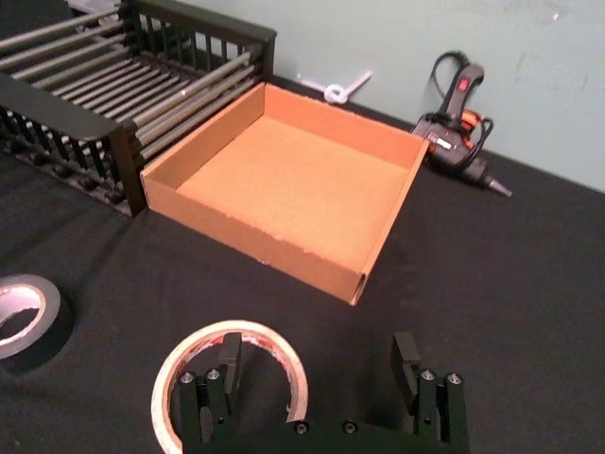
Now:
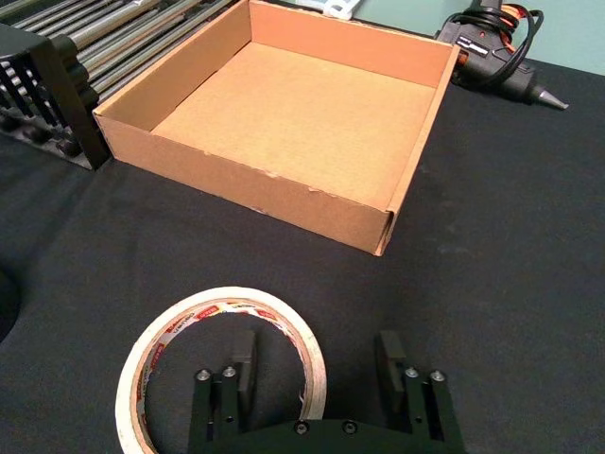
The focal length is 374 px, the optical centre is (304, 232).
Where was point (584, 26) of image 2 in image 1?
[526, 133]
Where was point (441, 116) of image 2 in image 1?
[412, 194]
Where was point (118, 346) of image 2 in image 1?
[151, 360]
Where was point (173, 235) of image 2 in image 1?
[195, 276]
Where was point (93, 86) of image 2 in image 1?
[142, 153]
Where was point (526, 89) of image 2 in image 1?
[479, 178]
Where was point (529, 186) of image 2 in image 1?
[474, 258]
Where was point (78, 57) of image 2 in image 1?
[137, 133]
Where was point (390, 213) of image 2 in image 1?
[363, 274]
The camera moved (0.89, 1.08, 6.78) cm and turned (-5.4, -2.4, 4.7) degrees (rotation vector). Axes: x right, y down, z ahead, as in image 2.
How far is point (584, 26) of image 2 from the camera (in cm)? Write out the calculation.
In image 1: (526, 133)
Lens distortion: small
Corrected for the turn = (526, 133) rotated by (5.4, 2.4, -4.7) degrees = (545, 71)
Shift in y = 71 - 26 = 45 px
Pixels from centre = 71 - 232 = -161 px
Depth = (focal length * move down - pixels from centre * move ahead) / shift = (374 * 1.08 - (-161) * 6.78) / 45 = (403.92 - (-1091.58)) / 45 = 1495.5 / 45 = 33.2 cm
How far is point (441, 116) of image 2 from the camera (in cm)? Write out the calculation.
In image 1: (412, 194)
Lens distortion: small
Corrected for the turn = (412, 194) rotated by (5.4, 2.4, -4.7) degrees = (426, 148)
Shift in y = 148 - 116 = 32 px
Pixels from centre = 148 - 232 = -84 px
Depth = (focal length * move down - pixels from centre * move ahead) / shift = (374 * 1.08 - (-84) * 6.78) / 32 = (403.92 - (-569.52)) / 32 = 973.44 / 32 = 30.4 cm
